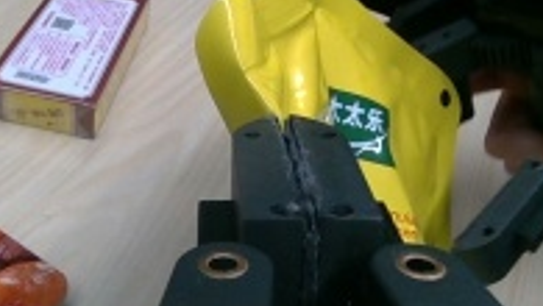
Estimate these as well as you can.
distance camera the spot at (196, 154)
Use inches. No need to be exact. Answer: 13
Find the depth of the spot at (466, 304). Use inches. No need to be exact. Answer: 3
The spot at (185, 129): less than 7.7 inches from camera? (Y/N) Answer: N
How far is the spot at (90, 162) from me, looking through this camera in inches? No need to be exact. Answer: 12
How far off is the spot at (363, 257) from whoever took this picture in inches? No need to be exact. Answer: 3
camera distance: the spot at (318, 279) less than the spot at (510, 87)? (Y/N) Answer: Y
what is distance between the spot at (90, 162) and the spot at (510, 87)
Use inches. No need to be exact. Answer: 8
